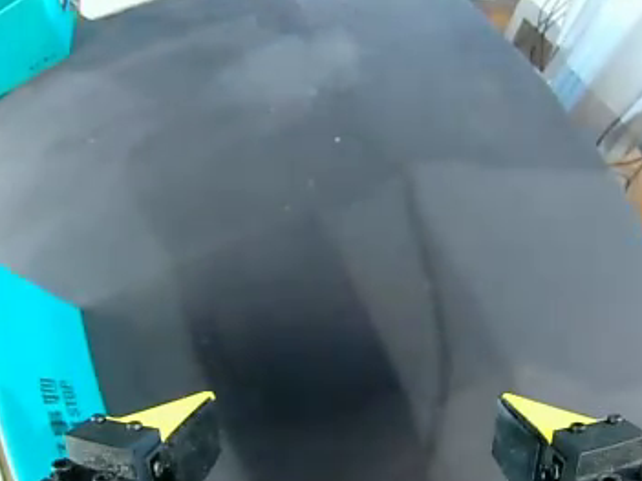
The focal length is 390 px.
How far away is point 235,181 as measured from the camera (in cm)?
37.5

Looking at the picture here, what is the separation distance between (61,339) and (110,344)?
0.053 metres

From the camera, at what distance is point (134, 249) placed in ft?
1.128

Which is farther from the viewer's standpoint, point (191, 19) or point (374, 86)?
point (191, 19)

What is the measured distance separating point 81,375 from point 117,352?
44 mm

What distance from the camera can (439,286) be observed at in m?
0.339

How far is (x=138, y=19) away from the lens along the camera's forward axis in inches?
19.39

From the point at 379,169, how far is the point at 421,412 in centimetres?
23.7

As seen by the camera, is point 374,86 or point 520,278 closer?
point 520,278

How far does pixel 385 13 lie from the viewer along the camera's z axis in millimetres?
500

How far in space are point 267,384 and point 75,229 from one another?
0.842ft

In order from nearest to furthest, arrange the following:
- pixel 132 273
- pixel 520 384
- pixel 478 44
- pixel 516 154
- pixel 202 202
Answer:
pixel 520 384
pixel 132 273
pixel 202 202
pixel 516 154
pixel 478 44

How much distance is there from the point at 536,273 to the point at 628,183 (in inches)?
39.34

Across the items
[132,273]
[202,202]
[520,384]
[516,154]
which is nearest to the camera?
[520,384]

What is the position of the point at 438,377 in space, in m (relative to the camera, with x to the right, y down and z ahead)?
(0.099, 0.118, 0.306)

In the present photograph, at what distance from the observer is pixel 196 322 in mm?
320

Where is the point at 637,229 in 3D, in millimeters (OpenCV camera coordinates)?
(400, -18, 372)

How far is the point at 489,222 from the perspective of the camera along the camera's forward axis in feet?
1.203

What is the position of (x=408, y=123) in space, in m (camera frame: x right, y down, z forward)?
(0.096, -0.132, 0.412)

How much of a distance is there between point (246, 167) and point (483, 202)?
246 mm

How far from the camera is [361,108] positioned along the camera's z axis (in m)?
0.418

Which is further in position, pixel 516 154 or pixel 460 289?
pixel 516 154

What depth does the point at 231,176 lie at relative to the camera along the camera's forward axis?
1.239 feet
